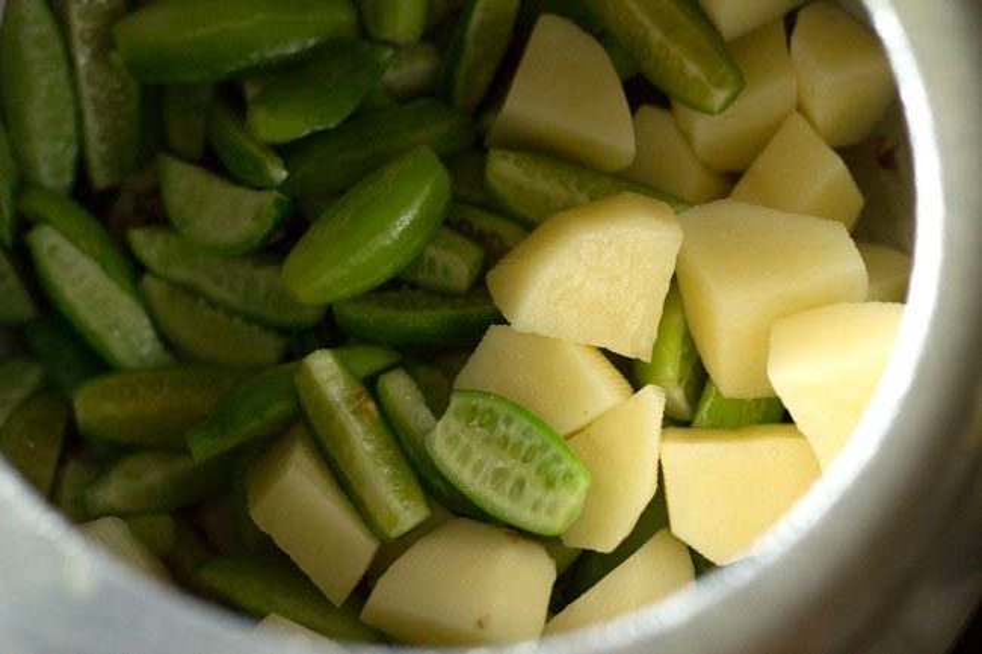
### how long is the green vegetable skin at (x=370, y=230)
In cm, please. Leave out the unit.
4.2

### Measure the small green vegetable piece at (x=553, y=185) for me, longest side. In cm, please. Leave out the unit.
4.5

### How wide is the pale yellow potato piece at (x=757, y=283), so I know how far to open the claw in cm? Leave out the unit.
3.7

